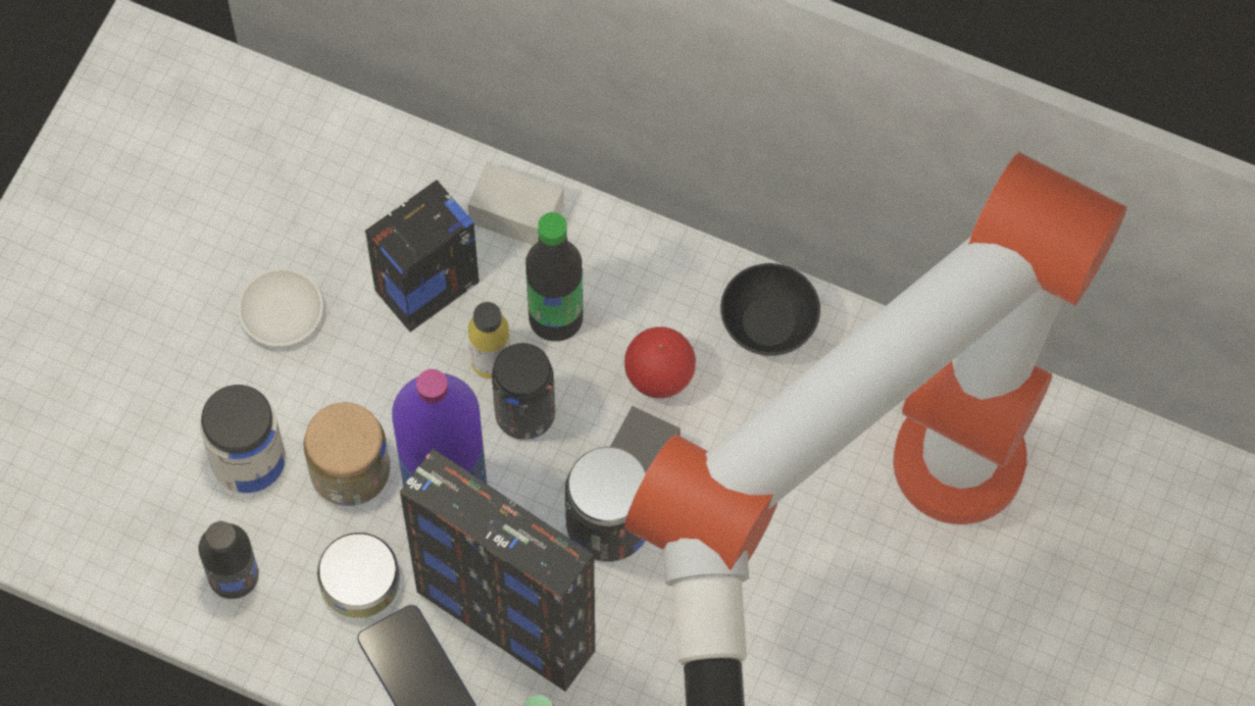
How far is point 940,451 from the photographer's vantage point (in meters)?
3.360

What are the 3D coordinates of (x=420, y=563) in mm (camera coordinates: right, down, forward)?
(-210, 213, 3304)

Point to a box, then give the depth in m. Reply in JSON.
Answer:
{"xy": [423, 255], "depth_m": 3.390}

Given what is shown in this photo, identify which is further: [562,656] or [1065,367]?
[1065,367]

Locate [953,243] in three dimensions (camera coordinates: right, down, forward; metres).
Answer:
(0.383, -0.128, 3.831)

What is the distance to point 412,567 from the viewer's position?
10.945ft

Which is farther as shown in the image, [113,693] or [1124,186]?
[113,693]

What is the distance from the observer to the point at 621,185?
408.3 cm

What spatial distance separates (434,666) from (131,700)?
2.676 feet

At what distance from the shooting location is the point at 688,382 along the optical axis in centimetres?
346.7

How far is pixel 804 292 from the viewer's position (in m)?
3.521

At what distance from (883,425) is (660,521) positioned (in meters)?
0.429

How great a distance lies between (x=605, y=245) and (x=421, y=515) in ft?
1.723

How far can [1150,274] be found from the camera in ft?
12.095

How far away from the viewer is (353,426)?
3.380 metres

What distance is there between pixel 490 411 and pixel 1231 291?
845 millimetres

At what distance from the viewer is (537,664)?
3.344 metres
